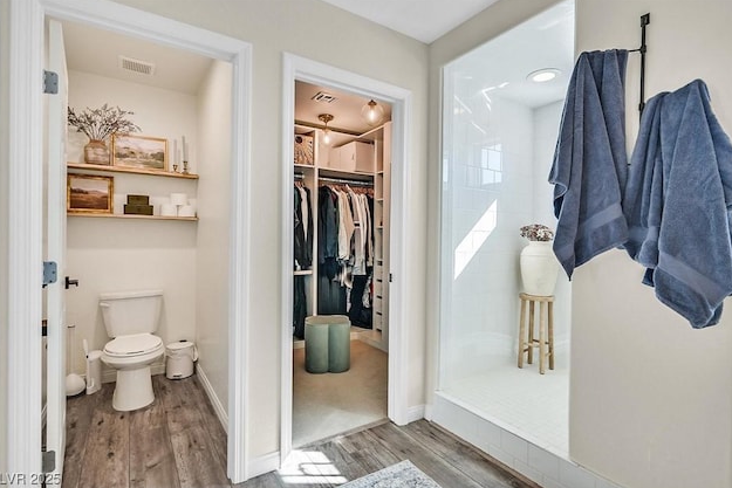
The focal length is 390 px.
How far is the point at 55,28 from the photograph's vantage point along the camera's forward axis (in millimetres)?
1611

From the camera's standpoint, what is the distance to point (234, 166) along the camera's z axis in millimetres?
1887

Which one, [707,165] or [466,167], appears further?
[466,167]

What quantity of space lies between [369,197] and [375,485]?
9.81ft

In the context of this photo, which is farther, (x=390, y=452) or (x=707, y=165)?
(x=390, y=452)

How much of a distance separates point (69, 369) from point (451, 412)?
282 cm

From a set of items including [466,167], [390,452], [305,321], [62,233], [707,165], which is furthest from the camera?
[305,321]

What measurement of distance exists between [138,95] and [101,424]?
2.54m

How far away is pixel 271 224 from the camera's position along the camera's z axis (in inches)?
77.3

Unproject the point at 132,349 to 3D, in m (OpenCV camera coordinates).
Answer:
(-1.57, 0.71, 2.62)

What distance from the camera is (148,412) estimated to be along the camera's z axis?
2638 mm

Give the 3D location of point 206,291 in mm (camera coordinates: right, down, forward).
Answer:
(-1221, 368, 2979)

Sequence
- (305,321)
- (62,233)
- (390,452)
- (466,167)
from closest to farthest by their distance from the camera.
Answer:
(62,233) → (390,452) → (466,167) → (305,321)

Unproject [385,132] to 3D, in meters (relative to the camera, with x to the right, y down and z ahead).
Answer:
(0.20, -1.11, 3.87)

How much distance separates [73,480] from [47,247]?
1179 millimetres

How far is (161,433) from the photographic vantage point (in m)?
2.36

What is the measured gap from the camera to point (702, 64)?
136 cm

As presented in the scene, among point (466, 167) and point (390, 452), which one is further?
point (466, 167)

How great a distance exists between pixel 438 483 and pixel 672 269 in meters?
1.41

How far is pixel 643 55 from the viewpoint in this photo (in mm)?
1501

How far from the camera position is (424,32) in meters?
2.41

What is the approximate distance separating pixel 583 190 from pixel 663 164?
265 mm

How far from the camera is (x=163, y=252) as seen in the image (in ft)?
11.0
